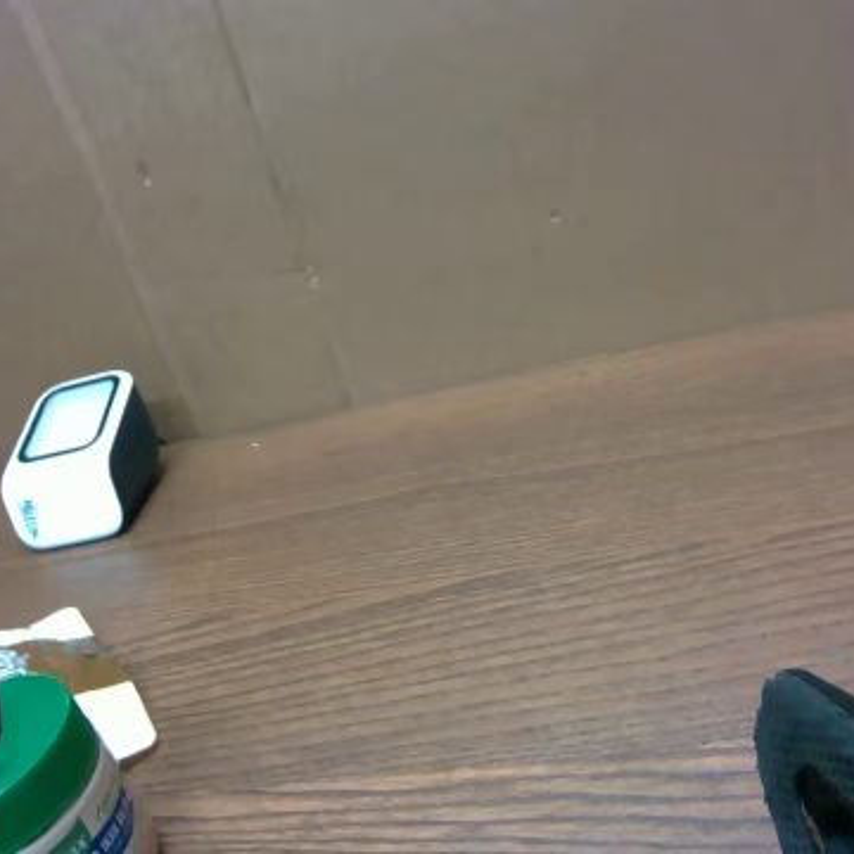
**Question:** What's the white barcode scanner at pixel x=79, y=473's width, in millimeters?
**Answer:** 118 mm.

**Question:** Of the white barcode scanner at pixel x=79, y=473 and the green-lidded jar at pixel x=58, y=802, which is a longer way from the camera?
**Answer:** The white barcode scanner.

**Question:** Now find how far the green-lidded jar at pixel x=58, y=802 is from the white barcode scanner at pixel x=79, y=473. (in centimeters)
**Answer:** 32.7 cm.

